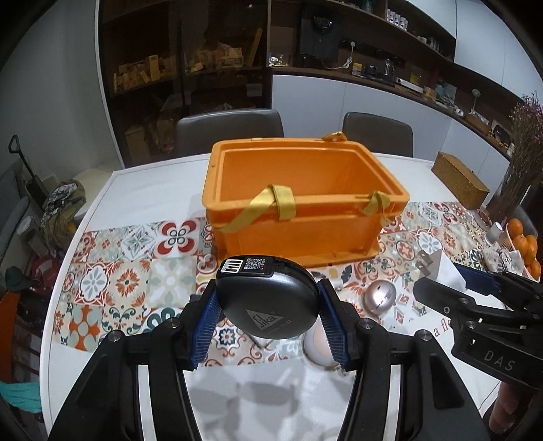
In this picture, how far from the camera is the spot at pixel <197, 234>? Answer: 15.3 in
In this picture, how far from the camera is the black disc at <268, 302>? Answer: 3.7 in
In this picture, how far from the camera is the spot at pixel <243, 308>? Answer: 3.9 in
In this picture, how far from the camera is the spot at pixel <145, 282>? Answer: 12.2 in
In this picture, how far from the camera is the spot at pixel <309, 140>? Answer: 14.4 in
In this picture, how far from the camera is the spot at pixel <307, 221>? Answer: 10.1 in
